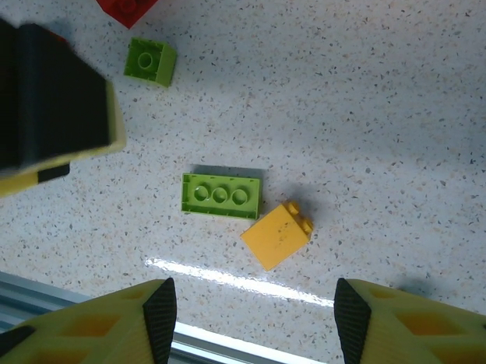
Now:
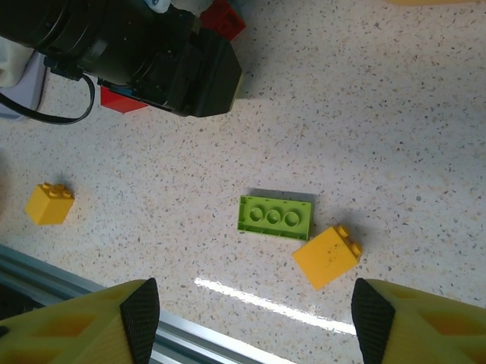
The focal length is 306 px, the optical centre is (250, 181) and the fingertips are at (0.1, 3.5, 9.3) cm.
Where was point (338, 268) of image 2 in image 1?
[289, 247]
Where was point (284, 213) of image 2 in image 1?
[231, 191]
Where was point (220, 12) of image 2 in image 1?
out of view
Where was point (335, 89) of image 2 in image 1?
[282, 54]
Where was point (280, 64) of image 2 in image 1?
[222, 24]
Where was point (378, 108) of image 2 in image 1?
[327, 75]
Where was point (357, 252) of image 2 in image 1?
[308, 229]
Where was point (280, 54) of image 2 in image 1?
[222, 11]
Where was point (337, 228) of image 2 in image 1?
[287, 205]
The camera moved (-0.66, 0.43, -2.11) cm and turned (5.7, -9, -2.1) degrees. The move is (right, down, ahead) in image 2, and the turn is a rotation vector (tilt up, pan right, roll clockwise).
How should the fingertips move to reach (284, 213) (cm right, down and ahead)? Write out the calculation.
Same point in image 1: (231, 191)
Lens distortion: small
Without the rotation = (231, 191) rotated by (-5.7, 9, 2.1) degrees = (278, 222)
Shift in y = 222 − 213 = 9 px, too small to triangulate
Estimated depth ≈ 25.8 cm
Right of the camera = (x − centre x) × depth / focal length = (284 − 250) × 25.8 / 306 = 2.9 cm
Down from the camera = (y − centre y) × depth / focal length = (213 − 181) × 25.8 / 306 = 2.7 cm
Offset = (right, down, depth) − fingertips = (2.9, 2.7, 25.8) − (0.1, 3.5, 9.3) = (2.8, -0.8, 16.5) cm
Is that point where the fingertips would close? no
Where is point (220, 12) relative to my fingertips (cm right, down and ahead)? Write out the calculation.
Same point in image 1: out of view, so can't triangulate
Estimated depth ≈ 27.1 cm
Right of the camera = (x − centre x) × depth / focal length = (220 − 250) × 27.1 / 306 = -2.7 cm
Down from the camera = (y − centre y) × depth / focal length = (12 − 181) × 27.1 / 306 = -15.0 cm
Offset = (right, down, depth) − fingertips = (-2.7, -15.0, 27.1) − (0.1, 3.5, 9.3) = (-2.8, -18.5, 17.8) cm
Is that point where the fingertips would close? no
